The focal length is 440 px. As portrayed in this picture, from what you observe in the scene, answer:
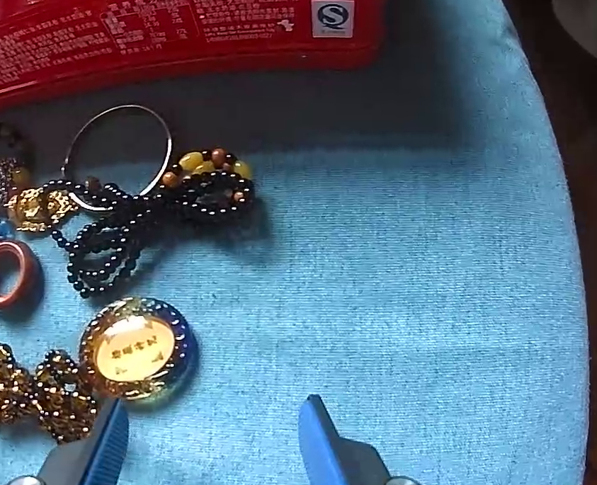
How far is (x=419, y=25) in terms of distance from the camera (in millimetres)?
180

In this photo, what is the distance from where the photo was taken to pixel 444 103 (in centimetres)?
16.6

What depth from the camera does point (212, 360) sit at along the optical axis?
0.137 m

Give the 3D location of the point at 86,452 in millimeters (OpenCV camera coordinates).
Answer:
(-45, 45, 78)

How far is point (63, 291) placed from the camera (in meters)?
0.145

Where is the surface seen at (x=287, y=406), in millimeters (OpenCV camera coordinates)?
(-2, 52, 131)

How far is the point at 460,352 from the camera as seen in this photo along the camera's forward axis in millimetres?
135

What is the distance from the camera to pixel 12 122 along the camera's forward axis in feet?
0.566

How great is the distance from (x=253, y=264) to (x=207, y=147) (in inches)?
1.98

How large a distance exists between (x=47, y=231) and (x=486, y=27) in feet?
0.724

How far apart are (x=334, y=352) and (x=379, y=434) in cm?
3.1

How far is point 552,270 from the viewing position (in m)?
0.144

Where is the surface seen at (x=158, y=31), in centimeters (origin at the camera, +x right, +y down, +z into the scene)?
(-4.9, -8.2, 14.6)

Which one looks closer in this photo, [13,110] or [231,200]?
[231,200]

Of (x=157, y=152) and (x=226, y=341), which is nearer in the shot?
(x=226, y=341)

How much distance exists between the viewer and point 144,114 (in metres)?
0.169

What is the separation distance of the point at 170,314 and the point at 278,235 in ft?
0.149

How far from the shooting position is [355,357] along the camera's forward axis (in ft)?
0.446

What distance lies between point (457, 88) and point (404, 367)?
11.6 cm

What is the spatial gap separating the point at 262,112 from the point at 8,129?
119mm
